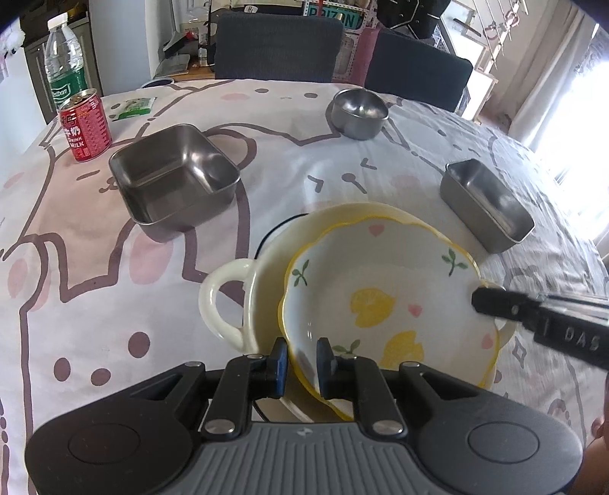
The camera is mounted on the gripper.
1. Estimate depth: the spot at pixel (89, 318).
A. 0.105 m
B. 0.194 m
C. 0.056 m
B. 0.194 m
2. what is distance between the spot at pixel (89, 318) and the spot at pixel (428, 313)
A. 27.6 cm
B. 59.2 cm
A. 27.6 cm
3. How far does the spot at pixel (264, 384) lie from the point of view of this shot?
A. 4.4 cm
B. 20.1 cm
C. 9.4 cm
C. 9.4 cm
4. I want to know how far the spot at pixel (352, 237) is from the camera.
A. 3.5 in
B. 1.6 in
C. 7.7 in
C. 7.7 in
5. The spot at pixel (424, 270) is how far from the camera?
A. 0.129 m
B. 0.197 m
B. 0.197 m
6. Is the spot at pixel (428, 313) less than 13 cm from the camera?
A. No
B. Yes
A. No
